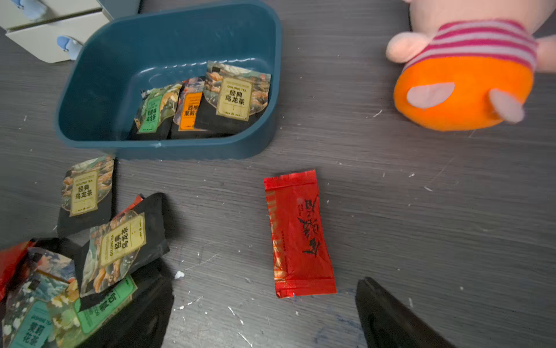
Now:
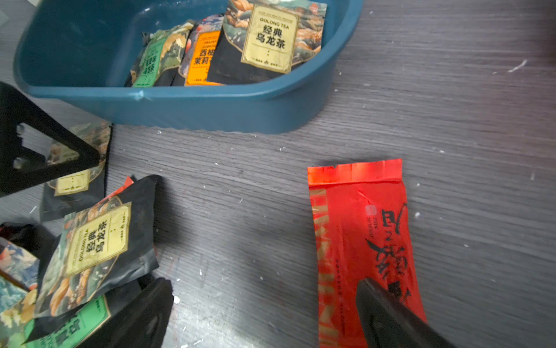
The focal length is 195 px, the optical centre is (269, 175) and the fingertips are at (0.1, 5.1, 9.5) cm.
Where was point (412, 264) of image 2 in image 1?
[321, 228]
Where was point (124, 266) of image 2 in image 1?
[145, 253]
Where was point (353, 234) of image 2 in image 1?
[290, 215]
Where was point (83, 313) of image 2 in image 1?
[117, 288]
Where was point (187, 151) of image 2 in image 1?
[183, 172]
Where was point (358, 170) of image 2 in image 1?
[292, 178]
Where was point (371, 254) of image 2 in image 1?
[300, 225]
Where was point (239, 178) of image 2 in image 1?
[221, 189]
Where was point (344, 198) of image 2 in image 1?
[285, 195]
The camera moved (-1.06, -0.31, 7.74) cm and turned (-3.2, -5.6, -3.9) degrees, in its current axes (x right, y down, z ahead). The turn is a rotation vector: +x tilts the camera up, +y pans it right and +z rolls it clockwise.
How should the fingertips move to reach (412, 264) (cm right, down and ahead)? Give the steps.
In image 1: (321, 228)
Lens distortion: small
Without the rotation = (321, 228) rotated by (3.2, 5.6, 3.9) degrees = (338, 222)
Disparity in x = 338 - 412 = -74 px
Pixels from centre = 338 - 269 = 69 px
Depth = (focal length * move right - pixels from centre * move ahead) / disparity = (195 * (-1.06) - 69 * 7.74) / (-74) = (-206.7 - 534.06) / (-74) = -740.76 / (-74) = 10.0 cm
Right of the camera ~ 7.4 cm
Down from the camera ~ 4.3 cm
Offset = (right, down, depth) - fingertips = (7.4, 4.3, 10.0) - (0.1, 5.1, 9.5) = (7.3, -0.8, 0.5) cm
Would closing now pinch that exact spot? no
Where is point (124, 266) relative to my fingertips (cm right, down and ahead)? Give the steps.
In image 1: (145, 253)
Lens distortion: small
Without the rotation = (145, 253) rotated by (3.2, 5.6, 3.9) degrees = (168, 229)
Disparity in x = 168 - 124 = 44 px
Pixels from centre = 168 - 269 = -101 px
Depth = (focal length * move right - pixels from centre * move ahead) / disparity = (195 * (-1.06) - (-101) * 7.74) / 44 = (-206.7 - (-781.74)) / 44 = 575.04 / 44 = 13.1 cm
Right of the camera ~ -9.8 cm
Down from the camera ~ 5.8 cm
Offset = (right, down, depth) - fingertips = (-9.8, 5.8, 13.1) - (0.1, 5.1, 9.5) = (-9.9, 0.7, 3.6) cm
Would closing now pinch that exact spot? no
